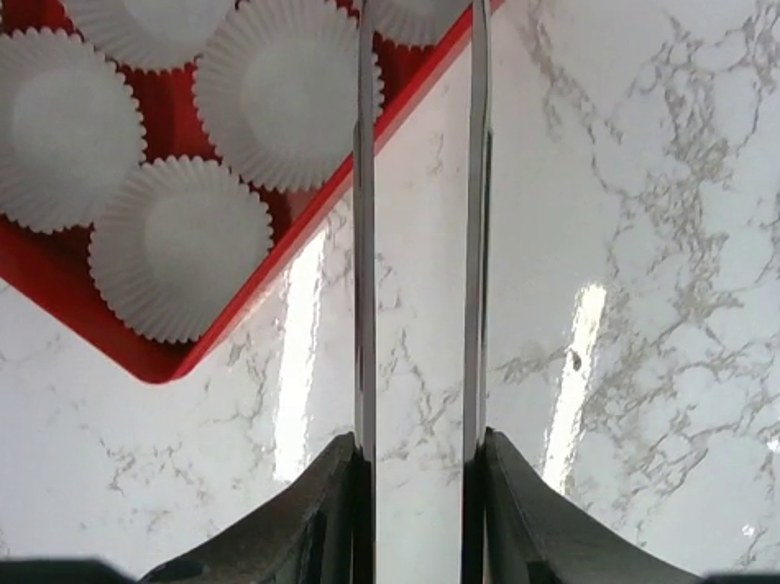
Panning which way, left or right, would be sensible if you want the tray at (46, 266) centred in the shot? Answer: left
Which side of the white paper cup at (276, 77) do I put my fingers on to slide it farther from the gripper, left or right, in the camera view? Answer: right
